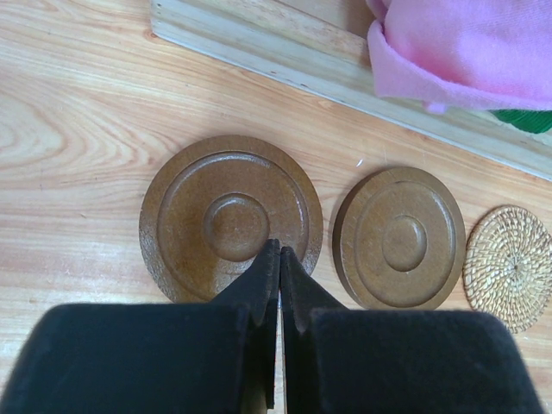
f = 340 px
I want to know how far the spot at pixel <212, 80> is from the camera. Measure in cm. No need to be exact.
around 21 cm
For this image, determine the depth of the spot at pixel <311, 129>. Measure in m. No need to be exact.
around 0.23 m
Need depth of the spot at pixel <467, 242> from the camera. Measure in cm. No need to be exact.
around 27 cm
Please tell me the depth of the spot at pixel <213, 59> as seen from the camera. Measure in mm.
around 206 mm
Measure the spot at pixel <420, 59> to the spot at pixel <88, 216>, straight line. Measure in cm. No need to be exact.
around 18 cm
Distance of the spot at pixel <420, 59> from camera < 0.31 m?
yep
